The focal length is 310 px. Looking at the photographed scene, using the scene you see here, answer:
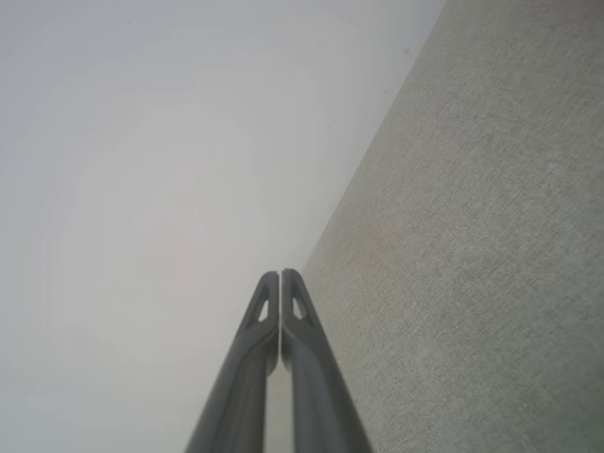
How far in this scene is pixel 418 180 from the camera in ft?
0.873

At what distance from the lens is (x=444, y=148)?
249 mm

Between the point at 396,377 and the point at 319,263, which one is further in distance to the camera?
the point at 319,263

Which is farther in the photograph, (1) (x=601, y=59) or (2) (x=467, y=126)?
(2) (x=467, y=126)

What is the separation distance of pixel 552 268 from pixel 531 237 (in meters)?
0.019

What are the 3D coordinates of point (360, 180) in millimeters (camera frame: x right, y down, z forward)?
(70, -55, 377)

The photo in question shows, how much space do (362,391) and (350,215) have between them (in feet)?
0.621

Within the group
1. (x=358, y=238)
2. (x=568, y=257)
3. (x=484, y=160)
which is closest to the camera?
(x=568, y=257)

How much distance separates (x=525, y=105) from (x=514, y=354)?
0.142m

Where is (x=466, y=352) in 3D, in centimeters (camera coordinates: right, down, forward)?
(9.2, 7.1, 18.0)

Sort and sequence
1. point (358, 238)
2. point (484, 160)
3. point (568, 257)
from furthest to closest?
point (358, 238)
point (484, 160)
point (568, 257)

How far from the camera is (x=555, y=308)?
0.147 m

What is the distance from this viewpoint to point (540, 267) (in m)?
0.158

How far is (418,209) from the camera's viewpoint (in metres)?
0.253

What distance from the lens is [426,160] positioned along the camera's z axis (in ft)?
0.870

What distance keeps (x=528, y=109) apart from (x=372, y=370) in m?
0.205

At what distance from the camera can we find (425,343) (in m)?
0.207

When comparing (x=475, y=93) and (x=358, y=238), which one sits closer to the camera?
(x=475, y=93)

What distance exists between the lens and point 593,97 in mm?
156

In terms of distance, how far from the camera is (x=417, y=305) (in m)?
0.223

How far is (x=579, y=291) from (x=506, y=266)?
0.035m

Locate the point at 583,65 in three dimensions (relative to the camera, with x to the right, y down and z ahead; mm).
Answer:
(146, -83, 164)

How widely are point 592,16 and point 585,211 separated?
0.364 ft
